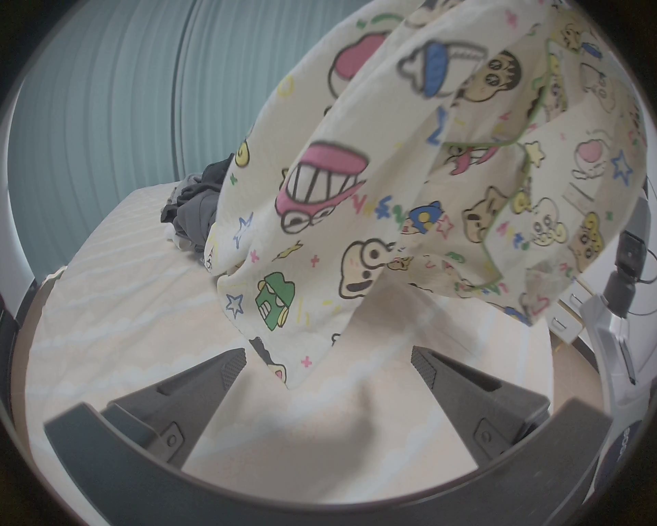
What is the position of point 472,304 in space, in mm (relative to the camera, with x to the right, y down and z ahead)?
(238, 68, 239)

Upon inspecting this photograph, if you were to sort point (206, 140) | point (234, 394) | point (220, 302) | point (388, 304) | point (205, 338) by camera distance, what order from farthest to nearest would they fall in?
point (206, 140)
point (388, 304)
point (220, 302)
point (205, 338)
point (234, 394)

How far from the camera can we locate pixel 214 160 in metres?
1.01

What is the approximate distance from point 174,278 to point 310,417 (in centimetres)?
24.6

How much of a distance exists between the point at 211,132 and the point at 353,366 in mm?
1472

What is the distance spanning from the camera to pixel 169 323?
0.487 feet

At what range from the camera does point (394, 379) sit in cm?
13.9

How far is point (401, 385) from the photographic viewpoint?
13.4cm

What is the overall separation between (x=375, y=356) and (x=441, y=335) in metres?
0.10

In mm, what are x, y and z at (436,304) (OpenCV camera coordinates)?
(159, 61, 231)

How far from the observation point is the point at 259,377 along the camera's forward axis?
12.9 centimetres

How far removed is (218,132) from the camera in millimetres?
920

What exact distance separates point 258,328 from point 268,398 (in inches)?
2.40

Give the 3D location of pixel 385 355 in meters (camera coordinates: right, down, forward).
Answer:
(0.057, 0.092, 0.161)

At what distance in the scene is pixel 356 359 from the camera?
15.5 cm

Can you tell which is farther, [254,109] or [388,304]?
[254,109]

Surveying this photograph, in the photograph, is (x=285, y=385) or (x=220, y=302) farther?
(x=220, y=302)

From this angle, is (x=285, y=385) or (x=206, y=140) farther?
(x=206, y=140)

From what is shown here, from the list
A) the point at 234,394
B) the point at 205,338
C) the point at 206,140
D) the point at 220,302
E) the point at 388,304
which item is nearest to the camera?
the point at 234,394

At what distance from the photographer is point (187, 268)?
0.22 metres

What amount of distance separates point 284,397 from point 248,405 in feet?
0.10

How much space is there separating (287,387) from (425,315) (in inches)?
7.34

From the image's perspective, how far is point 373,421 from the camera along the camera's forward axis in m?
0.11
